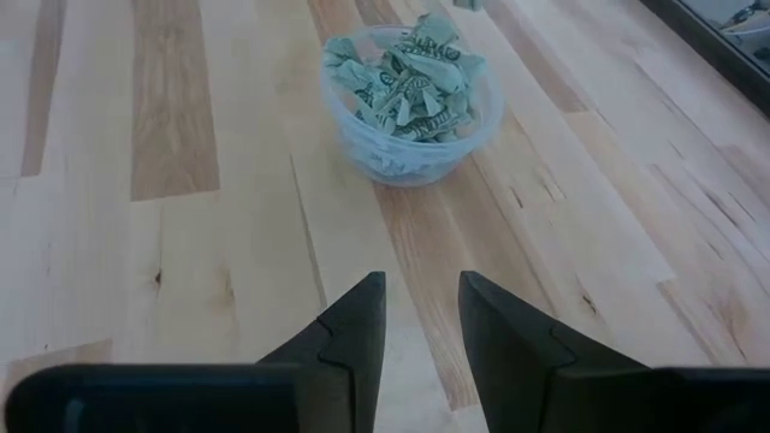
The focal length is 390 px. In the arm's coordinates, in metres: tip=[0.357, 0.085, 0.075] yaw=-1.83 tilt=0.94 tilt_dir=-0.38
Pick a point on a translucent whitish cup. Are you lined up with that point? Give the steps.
Translucent whitish cup: at (402, 162)
Going straight down, the gripper lands at: (374, 362)
Error right in the image ≈ 0.007 m
Error up in the image ≈ 0.094 m
Image right, in the arm's axes = (cos(yaw), sin(yaw)) = (cos(-1.83), sin(-1.83)) = (-0.256, -0.967)
Image up, in the arm's axes = (-sin(yaw), cos(yaw)) = (0.967, -0.256)
Move = error right × image right + error up × image up = 0.007 × (-0.256, -0.967) + 0.094 × (0.967, -0.256) = (0.089, -0.031) m
Target = tip + move = (0.357, 0.085) + (0.089, -0.031) = (0.446, 0.054) m
Length of the move = √(0.089² + (-0.031)²) = 0.094 m
Lined up (within 0.02 m)? 0.094 ≥ 0.02, so no
